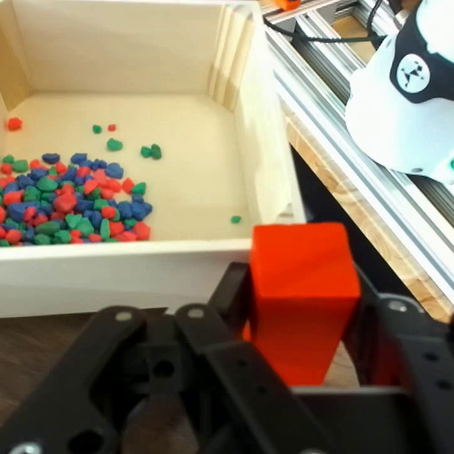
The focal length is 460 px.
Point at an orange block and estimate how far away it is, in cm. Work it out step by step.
Position in the image: (302, 268)
Endpoints: (254, 304), (355, 304)
Size in the image = 355 - 254 = 101 px
Actual size ≈ 3.1 cm
Distance from the camera = focal length * actual size / size in the image = 460 * 3.1 / 101 = 14.1 cm
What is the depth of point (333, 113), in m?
0.611
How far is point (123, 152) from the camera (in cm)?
24.7
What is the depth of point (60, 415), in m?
0.088
